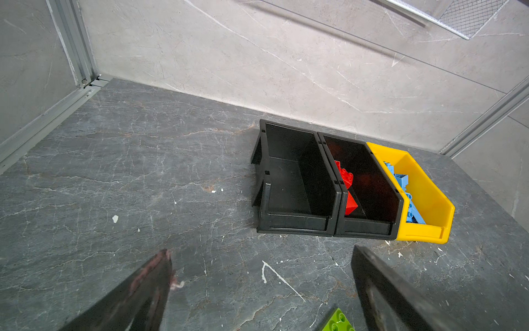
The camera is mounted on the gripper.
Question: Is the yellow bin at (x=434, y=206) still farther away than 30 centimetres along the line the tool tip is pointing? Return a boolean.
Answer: false

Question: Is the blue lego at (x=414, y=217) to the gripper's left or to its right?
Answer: Pretty sure it's right.

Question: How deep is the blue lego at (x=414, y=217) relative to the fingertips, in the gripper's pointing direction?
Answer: Estimated 0.204 metres.

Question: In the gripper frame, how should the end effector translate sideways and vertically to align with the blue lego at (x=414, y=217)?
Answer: The in-plane displacement from the gripper axis to the blue lego at (x=414, y=217) amounts to 0.291 metres right and 0.170 metres down.

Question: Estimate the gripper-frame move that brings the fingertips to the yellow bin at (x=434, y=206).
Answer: Shift 0.334 metres right, 0.154 metres down and 0.216 metres forward.

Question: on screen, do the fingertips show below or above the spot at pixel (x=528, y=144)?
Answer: The fingertips appear below the spot at pixel (x=528, y=144) in the picture.

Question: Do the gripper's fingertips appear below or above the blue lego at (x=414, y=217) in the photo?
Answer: In the photo, the gripper's fingertips are below the blue lego at (x=414, y=217).

